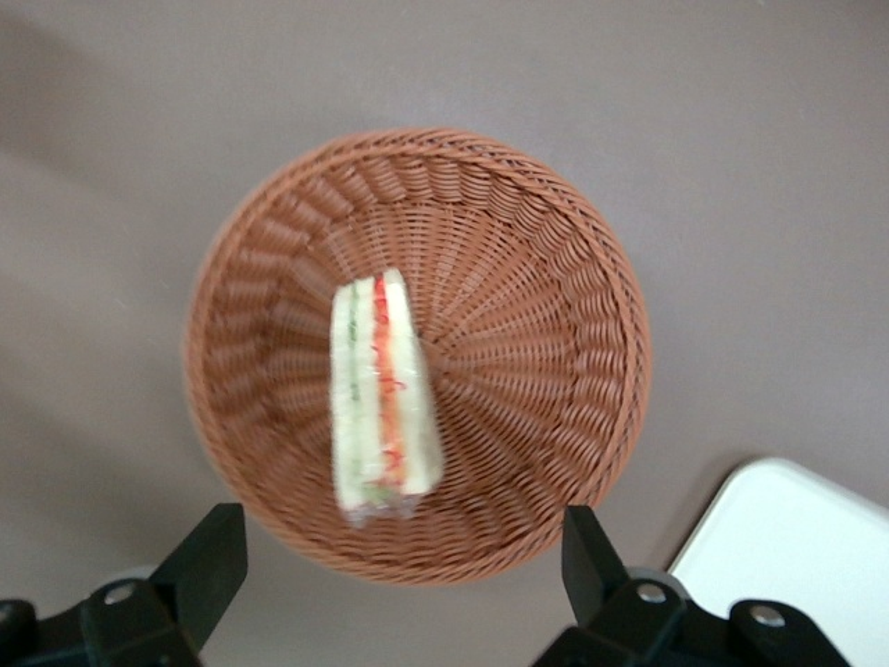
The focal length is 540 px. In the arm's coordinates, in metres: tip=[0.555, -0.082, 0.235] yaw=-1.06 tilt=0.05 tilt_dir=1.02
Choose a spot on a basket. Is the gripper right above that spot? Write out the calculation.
Basket: pixel (525, 299)
Spot straight below the gripper: (431, 398)
Error right in the image ≈ 0.063 m
Error up in the image ≈ 0.053 m
Image right, in the arm's axes = (cos(yaw), sin(yaw)) = (cos(-1.06), sin(-1.06)) = (0.489, -0.872)
Image up, in the arm's axes = (-sin(yaw), cos(yaw)) = (0.872, 0.489)
Move = error right · image right + error up · image up = 0.063 · (0.489, -0.872) + 0.053 · (0.872, 0.489) = (0.077, -0.029) m
Target = tip + move = (0.555, -0.082) + (0.077, -0.029) = (0.632, -0.111) m
Length of the move = √(0.077² + (-0.029)²) = 0.082 m
Lined up (within 0.02 m)? 0.082 ≥ 0.02, so no
